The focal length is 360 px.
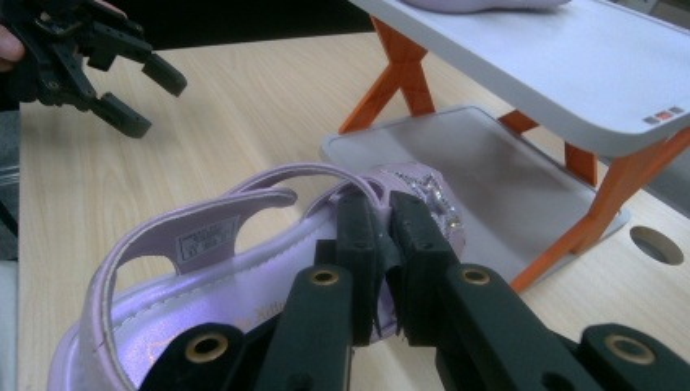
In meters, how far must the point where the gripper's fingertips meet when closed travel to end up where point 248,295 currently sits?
0.055

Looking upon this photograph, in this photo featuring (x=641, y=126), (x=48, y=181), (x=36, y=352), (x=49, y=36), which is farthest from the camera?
(x=48, y=181)

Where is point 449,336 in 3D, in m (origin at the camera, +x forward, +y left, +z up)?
(0.071, -0.021, -0.029)

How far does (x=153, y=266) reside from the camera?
26.0 cm

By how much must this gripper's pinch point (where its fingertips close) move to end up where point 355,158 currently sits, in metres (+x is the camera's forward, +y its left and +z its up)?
(0.255, -0.003, 0.044)

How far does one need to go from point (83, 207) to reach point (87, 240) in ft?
0.118

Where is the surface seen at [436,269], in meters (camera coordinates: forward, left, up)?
(0.076, -0.020, -0.016)

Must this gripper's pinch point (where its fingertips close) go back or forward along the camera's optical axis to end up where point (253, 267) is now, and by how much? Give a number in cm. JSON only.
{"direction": "forward", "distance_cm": 2.8}

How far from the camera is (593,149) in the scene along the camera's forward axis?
157 millimetres

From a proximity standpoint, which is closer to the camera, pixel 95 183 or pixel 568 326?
pixel 568 326

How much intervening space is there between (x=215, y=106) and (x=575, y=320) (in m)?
0.414

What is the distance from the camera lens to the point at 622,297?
30.3cm

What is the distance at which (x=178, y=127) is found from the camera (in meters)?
0.377

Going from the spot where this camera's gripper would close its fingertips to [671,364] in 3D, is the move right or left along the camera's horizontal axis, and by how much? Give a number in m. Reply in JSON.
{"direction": "right", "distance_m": 0.038}

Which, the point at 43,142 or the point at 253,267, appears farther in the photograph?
the point at 43,142

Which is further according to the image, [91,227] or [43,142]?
[43,142]

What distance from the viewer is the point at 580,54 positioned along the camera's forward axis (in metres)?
0.222

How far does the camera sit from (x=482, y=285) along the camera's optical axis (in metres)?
0.067

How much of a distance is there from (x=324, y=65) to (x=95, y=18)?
0.947 ft

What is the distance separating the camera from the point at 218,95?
1.414 feet

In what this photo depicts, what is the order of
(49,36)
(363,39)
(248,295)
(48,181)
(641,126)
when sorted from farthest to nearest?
(363,39) > (48,181) > (49,36) > (641,126) > (248,295)

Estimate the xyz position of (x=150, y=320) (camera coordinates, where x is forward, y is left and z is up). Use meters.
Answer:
(0.114, 0.063, -0.041)

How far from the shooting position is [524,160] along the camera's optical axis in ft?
1.351

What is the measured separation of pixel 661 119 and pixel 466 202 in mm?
190

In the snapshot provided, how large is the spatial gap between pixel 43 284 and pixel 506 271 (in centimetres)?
34.5

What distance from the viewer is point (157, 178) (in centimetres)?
32.2

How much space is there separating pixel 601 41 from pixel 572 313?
0.208 metres
